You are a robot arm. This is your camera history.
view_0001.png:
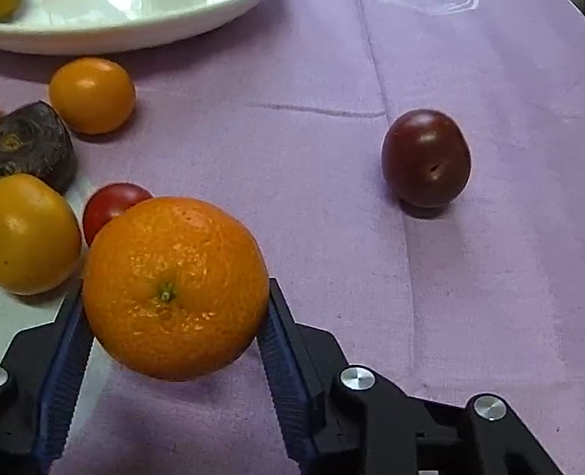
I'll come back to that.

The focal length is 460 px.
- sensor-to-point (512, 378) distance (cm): 16
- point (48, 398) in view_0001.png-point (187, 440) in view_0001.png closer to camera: point (48, 398) in view_0001.png
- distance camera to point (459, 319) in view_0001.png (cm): 17
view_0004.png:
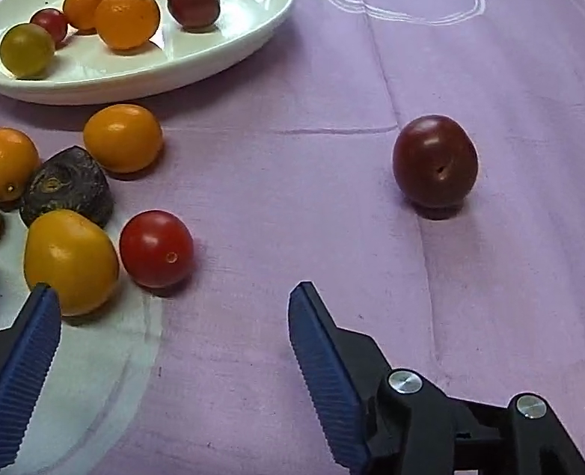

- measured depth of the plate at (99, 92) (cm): 22
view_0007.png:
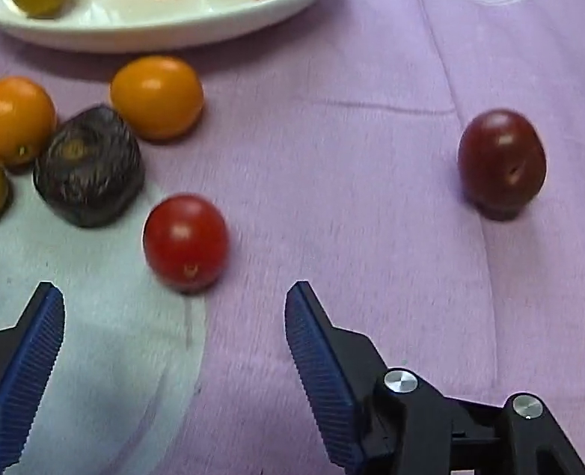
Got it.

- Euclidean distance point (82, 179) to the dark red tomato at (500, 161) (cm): 16
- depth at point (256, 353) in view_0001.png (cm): 15
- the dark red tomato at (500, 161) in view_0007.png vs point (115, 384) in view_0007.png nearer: point (115, 384) in view_0007.png
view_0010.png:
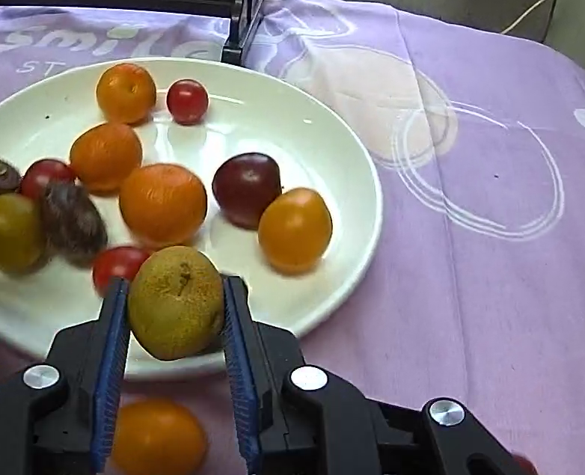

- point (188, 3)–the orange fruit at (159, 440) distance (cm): 39
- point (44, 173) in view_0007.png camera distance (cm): 15
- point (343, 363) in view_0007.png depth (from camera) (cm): 9
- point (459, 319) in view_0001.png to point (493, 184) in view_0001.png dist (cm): 8
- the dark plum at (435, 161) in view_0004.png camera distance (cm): 19
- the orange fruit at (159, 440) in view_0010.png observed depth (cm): 15
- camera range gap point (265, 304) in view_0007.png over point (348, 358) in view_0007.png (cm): 6
